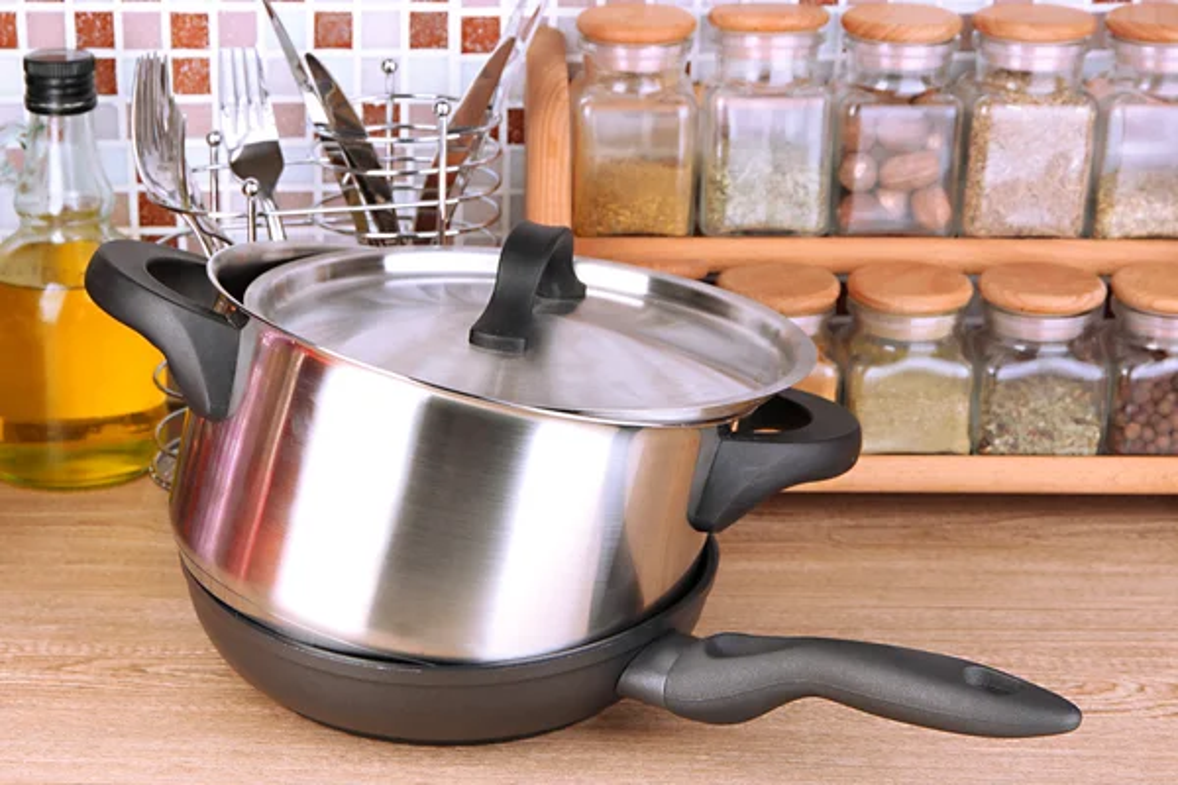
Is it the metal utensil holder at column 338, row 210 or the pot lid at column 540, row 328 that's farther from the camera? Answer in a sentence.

My answer is the metal utensil holder.

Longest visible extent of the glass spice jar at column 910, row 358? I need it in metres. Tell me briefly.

Roughly 0.089 m at its longest.

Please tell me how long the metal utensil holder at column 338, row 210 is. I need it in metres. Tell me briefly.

Probably 0.212 m.

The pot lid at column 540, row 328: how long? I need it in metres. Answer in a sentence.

It measures roughly 0.232 m.

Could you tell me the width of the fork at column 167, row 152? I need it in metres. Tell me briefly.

Looks like 0.023 m.

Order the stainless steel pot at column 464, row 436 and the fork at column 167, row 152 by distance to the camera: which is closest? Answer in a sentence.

The stainless steel pot is closest.

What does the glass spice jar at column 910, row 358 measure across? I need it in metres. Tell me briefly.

Just about 0.056 m.

